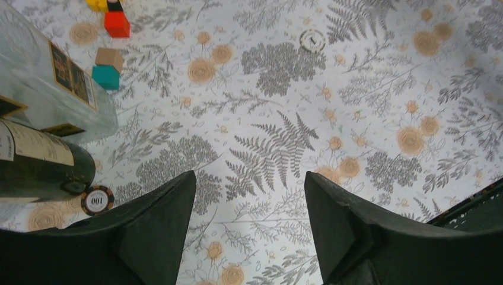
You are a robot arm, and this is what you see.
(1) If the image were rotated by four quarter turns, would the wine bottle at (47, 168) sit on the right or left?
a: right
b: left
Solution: b
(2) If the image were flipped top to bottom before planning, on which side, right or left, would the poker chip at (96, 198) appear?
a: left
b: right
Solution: a
